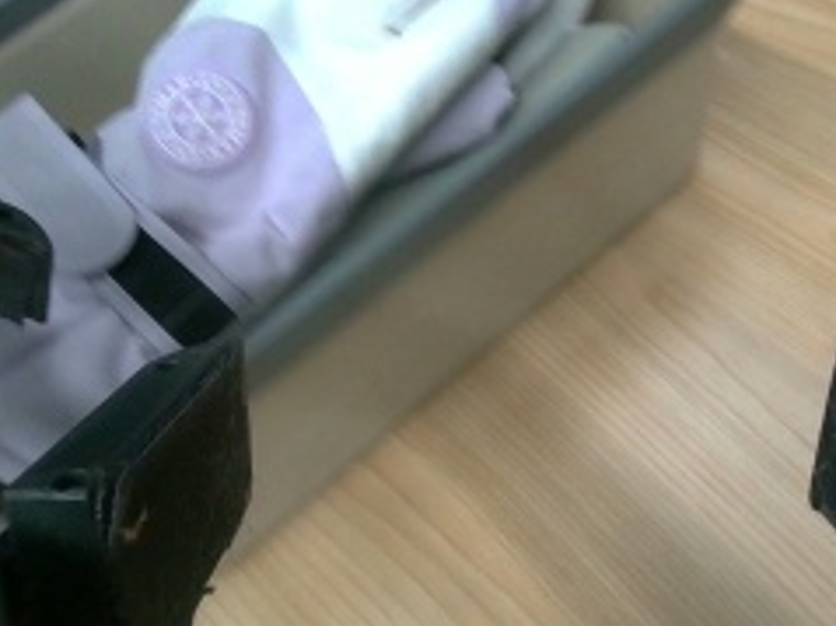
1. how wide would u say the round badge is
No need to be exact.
About 3 centimetres, judging by the image.
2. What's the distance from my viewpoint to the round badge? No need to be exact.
Close to 22 centimetres.
